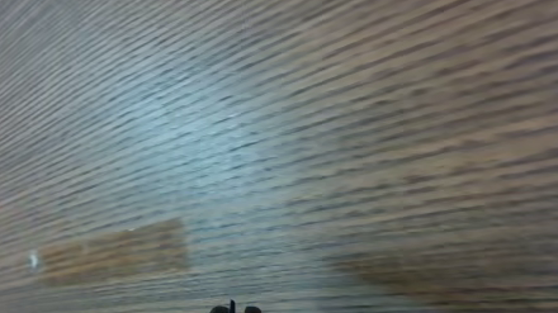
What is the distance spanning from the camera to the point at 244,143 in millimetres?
117

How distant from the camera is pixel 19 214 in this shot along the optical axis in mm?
169

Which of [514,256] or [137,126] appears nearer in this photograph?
[514,256]

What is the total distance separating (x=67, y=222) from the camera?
0.155 m

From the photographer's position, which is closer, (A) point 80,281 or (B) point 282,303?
(B) point 282,303

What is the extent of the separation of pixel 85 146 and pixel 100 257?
42 millimetres

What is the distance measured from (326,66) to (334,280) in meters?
0.055

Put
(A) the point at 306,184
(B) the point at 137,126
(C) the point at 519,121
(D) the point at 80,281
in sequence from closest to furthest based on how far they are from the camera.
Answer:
(C) the point at 519,121 → (A) the point at 306,184 → (B) the point at 137,126 → (D) the point at 80,281

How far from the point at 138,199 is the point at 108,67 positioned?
0.153ft

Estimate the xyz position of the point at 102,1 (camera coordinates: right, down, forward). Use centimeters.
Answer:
(-6.0, -5.3, 13.6)

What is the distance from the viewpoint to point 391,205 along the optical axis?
10.1cm

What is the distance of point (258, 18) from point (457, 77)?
52mm

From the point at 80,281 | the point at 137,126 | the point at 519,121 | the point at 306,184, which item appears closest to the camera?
the point at 519,121

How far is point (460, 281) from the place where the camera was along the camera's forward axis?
96mm

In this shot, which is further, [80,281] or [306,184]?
[80,281]

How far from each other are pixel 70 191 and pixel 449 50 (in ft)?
0.449

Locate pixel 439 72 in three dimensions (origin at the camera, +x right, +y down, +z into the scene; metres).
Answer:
(0.035, -0.018, 0.094)

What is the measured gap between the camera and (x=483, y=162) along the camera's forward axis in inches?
3.62

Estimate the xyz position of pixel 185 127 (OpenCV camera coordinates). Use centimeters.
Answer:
(-2.9, -0.9, 12.5)

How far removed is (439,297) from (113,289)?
0.112 metres

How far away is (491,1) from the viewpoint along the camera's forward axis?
8.9 centimetres

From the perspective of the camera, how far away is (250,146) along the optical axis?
0.381ft

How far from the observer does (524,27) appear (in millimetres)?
87
